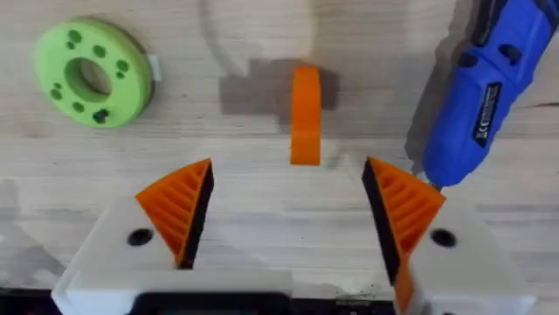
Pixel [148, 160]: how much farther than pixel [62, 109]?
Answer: ~4.7 centimeters
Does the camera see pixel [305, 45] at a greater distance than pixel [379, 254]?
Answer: no
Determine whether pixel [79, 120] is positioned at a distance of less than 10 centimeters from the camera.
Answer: no
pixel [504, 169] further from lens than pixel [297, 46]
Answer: yes
